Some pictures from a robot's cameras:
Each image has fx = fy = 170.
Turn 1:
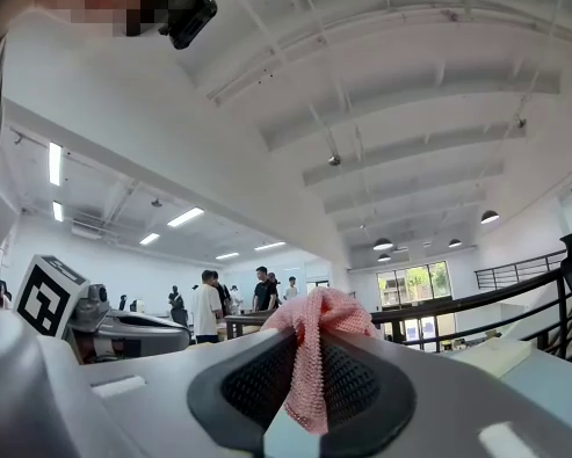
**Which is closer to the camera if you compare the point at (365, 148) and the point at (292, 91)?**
the point at (292, 91)

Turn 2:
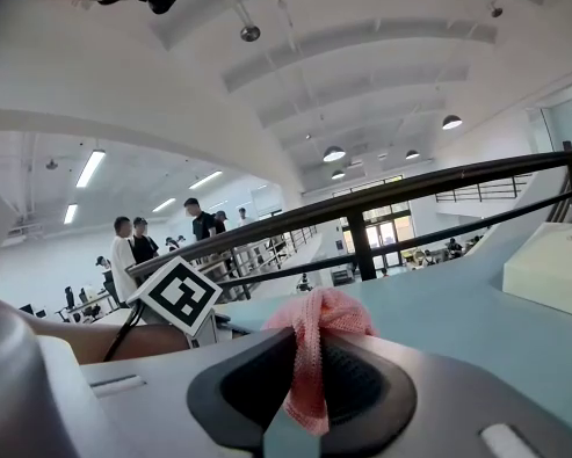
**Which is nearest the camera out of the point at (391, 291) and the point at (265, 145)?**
the point at (391, 291)

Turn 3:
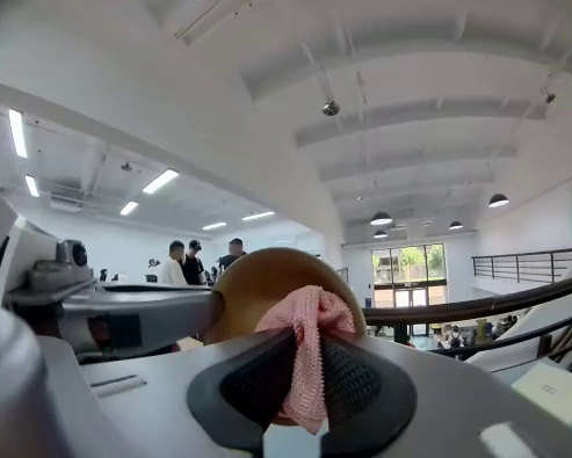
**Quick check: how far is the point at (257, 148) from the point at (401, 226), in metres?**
6.31 metres

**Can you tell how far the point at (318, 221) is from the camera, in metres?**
4.84 metres

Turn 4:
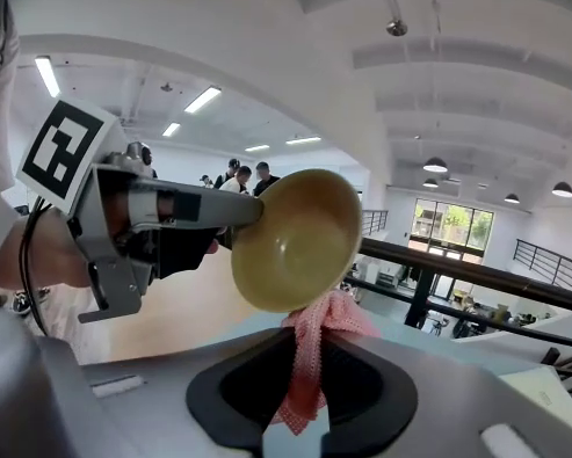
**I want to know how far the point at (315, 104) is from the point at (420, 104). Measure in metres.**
3.15 metres

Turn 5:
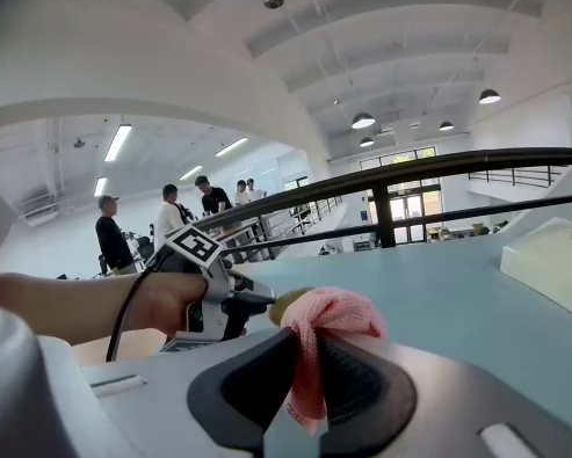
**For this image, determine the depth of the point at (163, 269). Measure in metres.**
0.21 metres

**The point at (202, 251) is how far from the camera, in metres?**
0.22 metres

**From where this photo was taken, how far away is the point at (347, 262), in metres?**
0.54 metres

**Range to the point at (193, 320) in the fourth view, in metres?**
0.57 metres

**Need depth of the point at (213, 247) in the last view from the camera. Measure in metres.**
0.24 metres

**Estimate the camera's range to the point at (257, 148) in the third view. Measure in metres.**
2.53 metres

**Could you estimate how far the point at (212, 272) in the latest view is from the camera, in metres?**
0.21 metres

